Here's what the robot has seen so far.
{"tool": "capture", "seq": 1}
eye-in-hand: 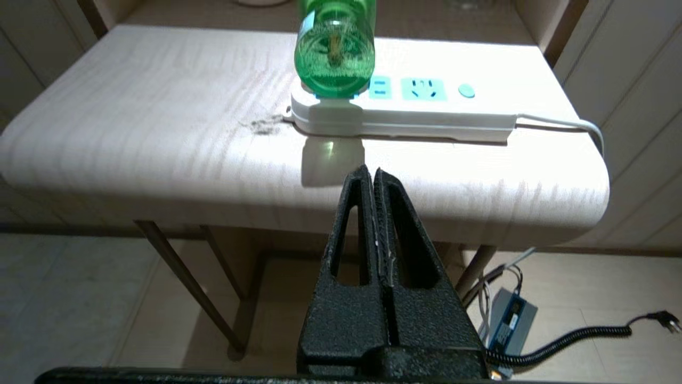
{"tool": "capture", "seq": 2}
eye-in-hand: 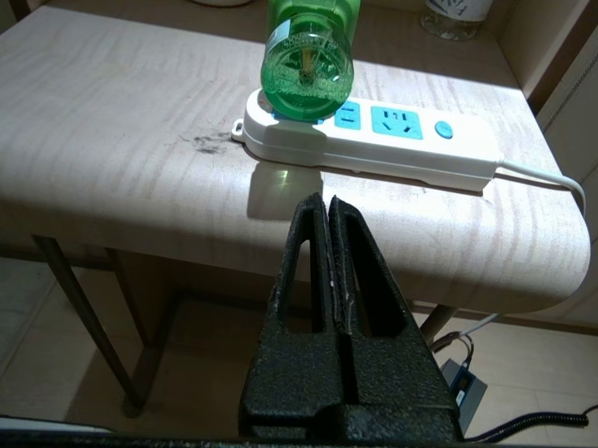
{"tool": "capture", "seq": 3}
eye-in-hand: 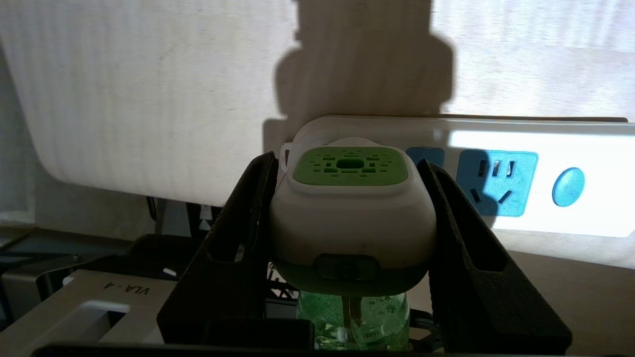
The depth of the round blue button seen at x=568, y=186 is 0.182 m.
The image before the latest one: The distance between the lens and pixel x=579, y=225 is 0.287 m.
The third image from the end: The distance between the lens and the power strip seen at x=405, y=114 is 0.261 m.
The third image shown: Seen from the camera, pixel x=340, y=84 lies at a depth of 0.184 m.
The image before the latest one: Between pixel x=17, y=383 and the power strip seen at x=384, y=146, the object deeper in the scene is pixel x=17, y=383.
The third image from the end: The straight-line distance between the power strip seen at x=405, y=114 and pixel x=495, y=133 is 0.076 m.
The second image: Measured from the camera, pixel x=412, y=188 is 0.285 m away.
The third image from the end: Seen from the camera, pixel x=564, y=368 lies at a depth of 1.107 m.
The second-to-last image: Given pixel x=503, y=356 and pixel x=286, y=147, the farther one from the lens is pixel x=503, y=356.
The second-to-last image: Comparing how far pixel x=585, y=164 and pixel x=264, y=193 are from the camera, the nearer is pixel x=264, y=193.
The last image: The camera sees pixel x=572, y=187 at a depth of 0.182 m.
